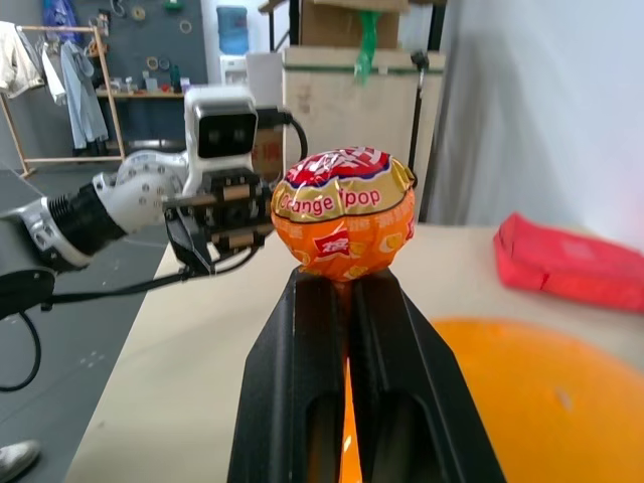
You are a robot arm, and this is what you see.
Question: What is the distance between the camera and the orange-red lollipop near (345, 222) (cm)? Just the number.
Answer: 7

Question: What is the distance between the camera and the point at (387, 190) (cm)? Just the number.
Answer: 7

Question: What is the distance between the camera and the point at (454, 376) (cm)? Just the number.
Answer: 6

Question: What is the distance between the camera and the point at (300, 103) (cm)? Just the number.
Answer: 90

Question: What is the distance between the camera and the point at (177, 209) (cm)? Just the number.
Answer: 26

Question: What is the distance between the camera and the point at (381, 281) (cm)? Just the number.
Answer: 8

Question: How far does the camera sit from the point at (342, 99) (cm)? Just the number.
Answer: 91

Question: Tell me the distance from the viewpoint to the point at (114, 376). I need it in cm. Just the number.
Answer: 37

